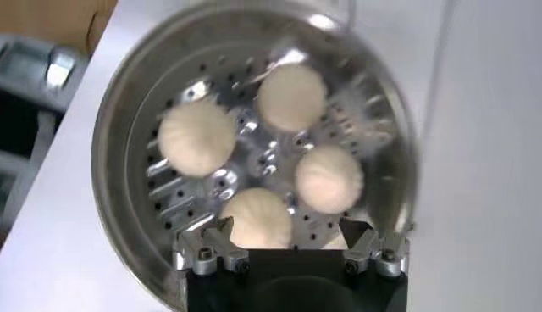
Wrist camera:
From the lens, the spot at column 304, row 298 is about 12 cm away.
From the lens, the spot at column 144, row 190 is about 28 cm away.
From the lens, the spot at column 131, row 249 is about 22 cm away.
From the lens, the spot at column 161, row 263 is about 25 cm away.
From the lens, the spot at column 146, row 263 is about 22 cm away.
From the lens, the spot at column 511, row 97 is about 41 cm away.
